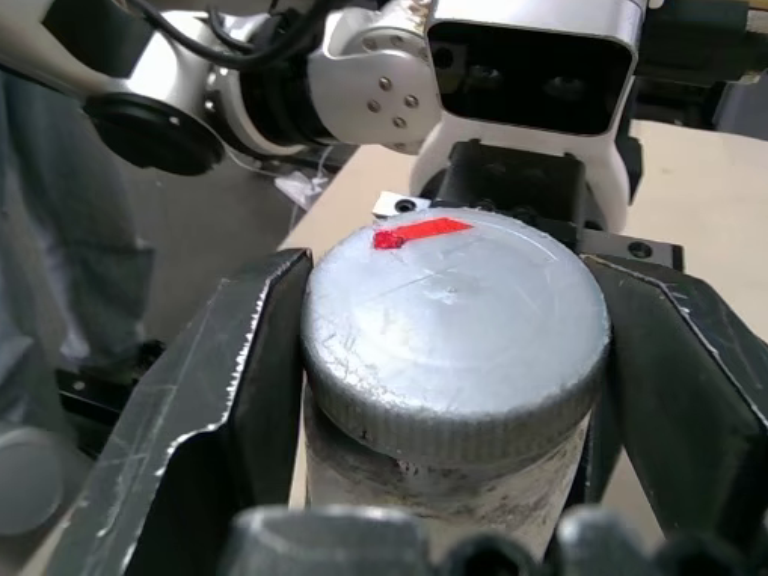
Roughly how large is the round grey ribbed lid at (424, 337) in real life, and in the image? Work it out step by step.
Actual span ≈ 4.3 cm
Edge pixels: (302, 337), (608, 337)
Apparent span = 608 - 302 = 306 px
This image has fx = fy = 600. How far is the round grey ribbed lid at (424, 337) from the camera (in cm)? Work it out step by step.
Depth = focal length × actual span / apparent span = 600 × 4.3 / 306 = 8.4 cm
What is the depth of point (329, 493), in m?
0.09
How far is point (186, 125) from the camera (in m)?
0.28
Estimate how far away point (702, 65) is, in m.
0.14
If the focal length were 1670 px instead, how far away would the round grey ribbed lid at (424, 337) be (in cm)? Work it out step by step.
Depth = focal length × actual span / apparent span = 1670 × 4.3 / 306 = 23.5 cm
